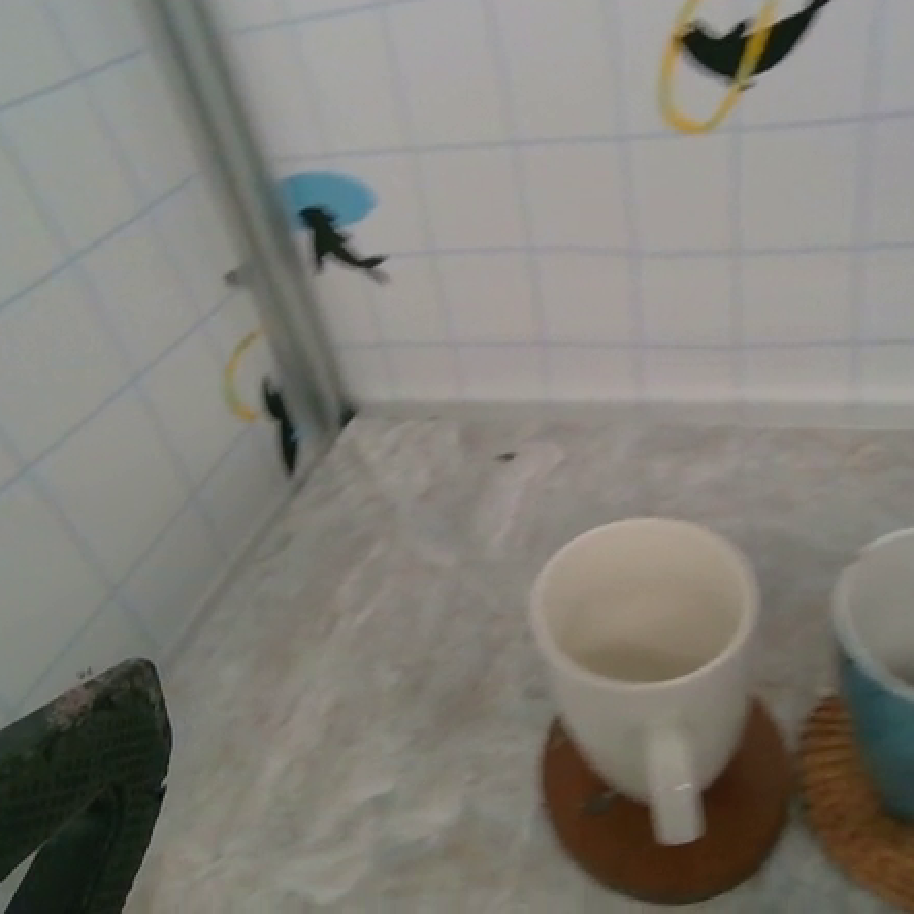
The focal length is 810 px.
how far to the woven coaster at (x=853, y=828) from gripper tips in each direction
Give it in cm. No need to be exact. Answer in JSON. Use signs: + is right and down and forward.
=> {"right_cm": 12, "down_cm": 22, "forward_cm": 14}
